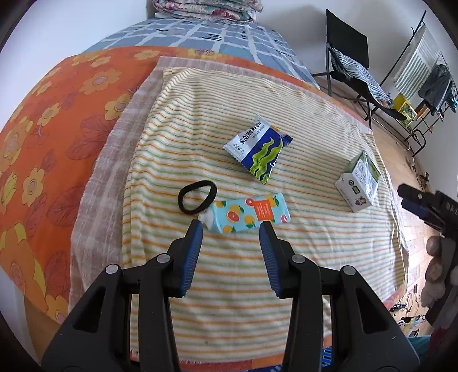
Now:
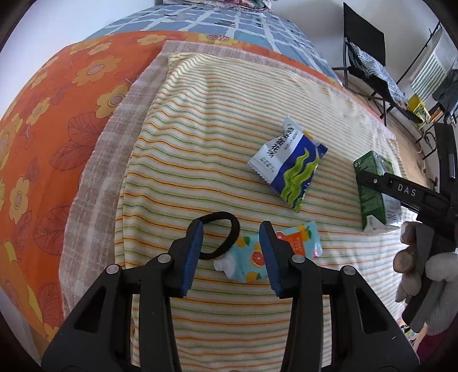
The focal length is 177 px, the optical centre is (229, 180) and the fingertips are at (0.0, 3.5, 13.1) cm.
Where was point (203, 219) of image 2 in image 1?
[190, 186]
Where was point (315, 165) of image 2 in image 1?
[280, 149]
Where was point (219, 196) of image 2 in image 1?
[202, 171]
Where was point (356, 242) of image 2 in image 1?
[326, 214]
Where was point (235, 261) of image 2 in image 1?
[214, 216]
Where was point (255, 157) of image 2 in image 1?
[229, 143]
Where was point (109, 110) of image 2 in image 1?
[116, 114]
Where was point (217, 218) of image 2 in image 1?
[200, 186]
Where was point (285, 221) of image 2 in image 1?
[255, 191]
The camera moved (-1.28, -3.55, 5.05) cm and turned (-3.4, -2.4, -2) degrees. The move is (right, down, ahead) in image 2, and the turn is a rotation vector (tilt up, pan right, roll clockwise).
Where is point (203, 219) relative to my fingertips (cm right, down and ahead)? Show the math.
Same point in image 1: (190, 186)
Lens distortion: small
With the camera's turn undone = (190, 186) rotated by (3.4, 2.4, 2) degrees = (198, 174)
Disparity in y = 174 - 219 = -45 px
Pixels from centre = 174 - 180 = -6 px
Depth = (focal length × move down - pixels from centre × move ahead) / disparity = (177 × (-3.55) - (-6) × 5.05) / (-45) = (-628.35 - (-30.3)) / (-45) = -598.05 / (-45) = 13.3 cm
Right of the camera = (x - centre x) × depth / focal length = (203 - 229) × 13.3 / 177 = -2.0 cm
Down from the camera = (y - centre y) × depth / focal length = (219 - 180) × 13.3 / 177 = 2.9 cm
Offset = (right, down, depth) - fingertips = (-2.0, 2.9, 13.3) - (0.0, 3.5, 13.1) = (-2.0, -0.6, 0.2) cm
Between the fingers? yes
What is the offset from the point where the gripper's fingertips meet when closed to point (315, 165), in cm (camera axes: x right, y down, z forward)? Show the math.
Same point in image 1: (280, 149)
Lens distortion: too large to triangulate
Depth by eye ≈ 16.9 cm
Right of the camera ≈ 9.0 cm
Down from the camera ≈ -1.6 cm
Offset = (right, down, depth) - fingertips = (9.0, -1.6, 16.9) - (0.0, 3.5, 13.1) = (9.0, -5.1, 3.8) cm
Between the fingers? no
